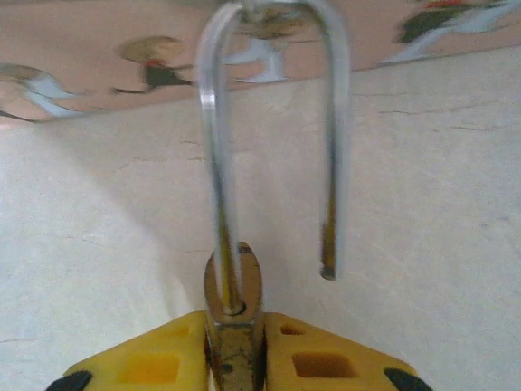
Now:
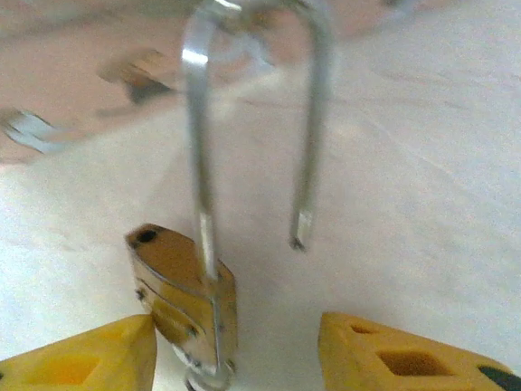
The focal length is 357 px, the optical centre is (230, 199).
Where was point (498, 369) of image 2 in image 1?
on the gripper
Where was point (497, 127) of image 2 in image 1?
out of view
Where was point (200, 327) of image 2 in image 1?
moved
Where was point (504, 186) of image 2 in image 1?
out of view
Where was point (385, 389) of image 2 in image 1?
on the gripper
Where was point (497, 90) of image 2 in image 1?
out of view
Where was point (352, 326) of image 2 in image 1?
on the gripper
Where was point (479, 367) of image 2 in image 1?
on the gripper
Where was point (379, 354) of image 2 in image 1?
on the gripper
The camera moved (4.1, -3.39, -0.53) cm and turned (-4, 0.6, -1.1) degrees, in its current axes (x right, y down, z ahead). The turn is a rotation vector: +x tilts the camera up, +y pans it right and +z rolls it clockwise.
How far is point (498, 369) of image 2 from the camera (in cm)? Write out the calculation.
In image 1: it moves with the camera, so can't triangulate
Depth: about 6.3 cm
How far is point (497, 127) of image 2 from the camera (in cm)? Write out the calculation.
In image 1: out of view, so can't triangulate
Depth: about 9.0 cm
